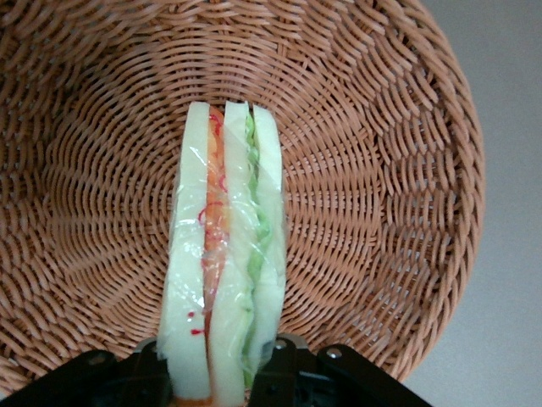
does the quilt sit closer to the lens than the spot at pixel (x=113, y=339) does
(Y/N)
I can't spot any quilt.
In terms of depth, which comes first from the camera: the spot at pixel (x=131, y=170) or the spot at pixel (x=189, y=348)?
the spot at pixel (x=189, y=348)
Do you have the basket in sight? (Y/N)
Y
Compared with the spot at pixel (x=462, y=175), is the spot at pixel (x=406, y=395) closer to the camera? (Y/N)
Y
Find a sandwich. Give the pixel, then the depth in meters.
(x=225, y=263), 0.119 m
